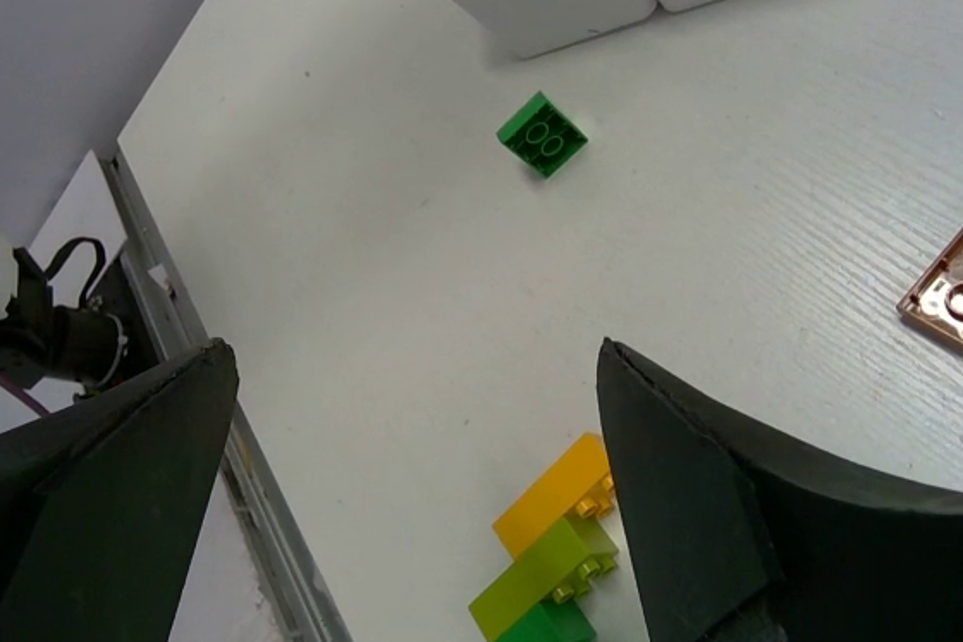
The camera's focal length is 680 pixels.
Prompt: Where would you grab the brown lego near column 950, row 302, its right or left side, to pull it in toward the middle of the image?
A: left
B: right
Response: A

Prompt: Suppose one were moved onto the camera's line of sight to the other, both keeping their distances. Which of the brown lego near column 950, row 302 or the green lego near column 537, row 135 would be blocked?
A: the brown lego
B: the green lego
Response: B

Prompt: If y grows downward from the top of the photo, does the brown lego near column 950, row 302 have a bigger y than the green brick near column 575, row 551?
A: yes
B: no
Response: B

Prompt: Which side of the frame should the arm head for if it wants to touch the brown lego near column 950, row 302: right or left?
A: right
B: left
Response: A

